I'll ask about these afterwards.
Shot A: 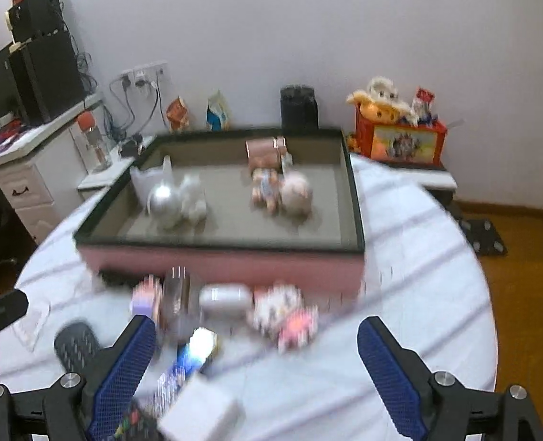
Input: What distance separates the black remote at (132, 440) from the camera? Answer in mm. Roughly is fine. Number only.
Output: 145
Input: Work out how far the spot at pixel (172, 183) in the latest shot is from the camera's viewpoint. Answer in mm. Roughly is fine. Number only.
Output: 343
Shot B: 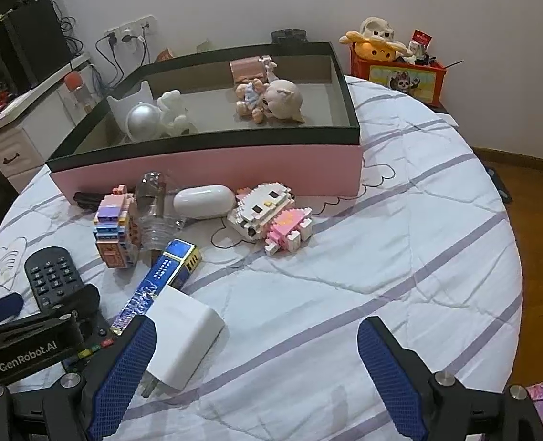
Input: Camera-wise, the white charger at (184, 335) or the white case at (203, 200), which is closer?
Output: white charger
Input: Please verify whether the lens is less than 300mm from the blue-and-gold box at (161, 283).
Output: Yes
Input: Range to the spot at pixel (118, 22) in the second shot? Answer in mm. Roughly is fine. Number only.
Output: 907
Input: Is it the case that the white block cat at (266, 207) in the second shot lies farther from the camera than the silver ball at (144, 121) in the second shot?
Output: No
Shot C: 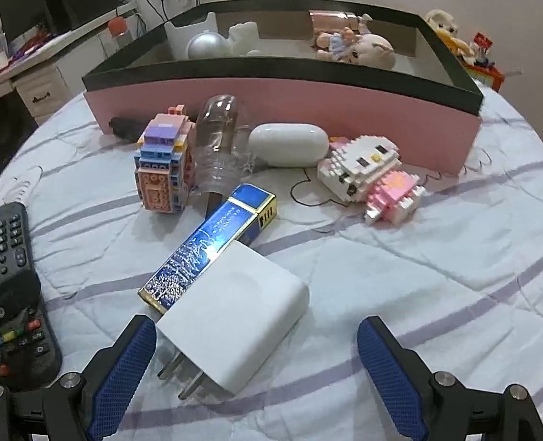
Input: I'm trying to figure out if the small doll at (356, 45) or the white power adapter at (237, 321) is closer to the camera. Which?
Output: white power adapter
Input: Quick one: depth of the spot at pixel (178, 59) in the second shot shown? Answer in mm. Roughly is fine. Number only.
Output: 354
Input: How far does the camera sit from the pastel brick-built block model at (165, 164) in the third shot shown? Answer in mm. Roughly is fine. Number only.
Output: 129
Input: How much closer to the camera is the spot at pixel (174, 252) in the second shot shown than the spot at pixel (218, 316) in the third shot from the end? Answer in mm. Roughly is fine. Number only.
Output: 47
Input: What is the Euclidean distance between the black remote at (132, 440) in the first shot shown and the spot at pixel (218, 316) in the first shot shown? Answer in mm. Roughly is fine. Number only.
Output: 125
